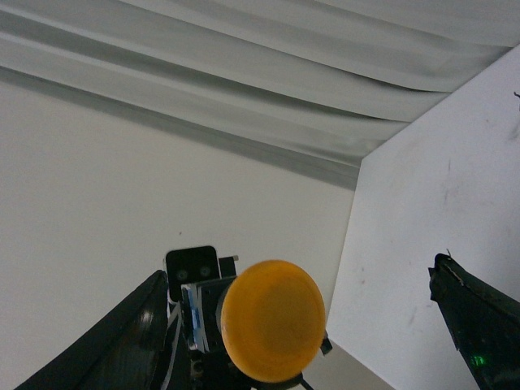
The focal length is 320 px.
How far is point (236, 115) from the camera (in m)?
0.768
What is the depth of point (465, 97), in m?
0.509
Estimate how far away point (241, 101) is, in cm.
68.0
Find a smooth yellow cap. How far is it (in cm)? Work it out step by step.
Location: (273, 308)
Edge pixels: (221, 321), (325, 321)
Apparent size = 325 - 221 = 104 px
Real size ≈ 3.1 cm
Depth = focal length × real size / apparent size = 320 × 3.1 / 104 = 9.5 cm
